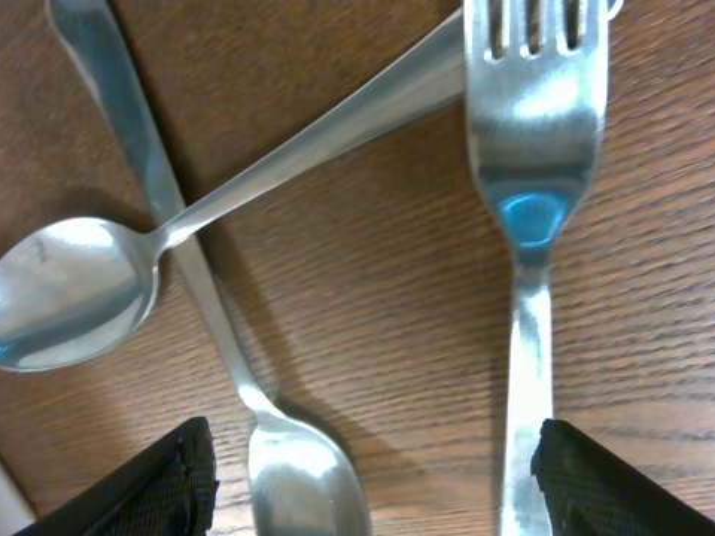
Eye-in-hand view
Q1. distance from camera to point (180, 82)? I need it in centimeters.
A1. 12

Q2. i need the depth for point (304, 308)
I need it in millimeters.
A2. 132

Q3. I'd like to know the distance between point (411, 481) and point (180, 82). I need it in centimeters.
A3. 13

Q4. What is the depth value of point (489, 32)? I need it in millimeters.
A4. 88

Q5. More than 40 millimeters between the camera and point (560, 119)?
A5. yes

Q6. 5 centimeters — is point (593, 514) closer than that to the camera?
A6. no

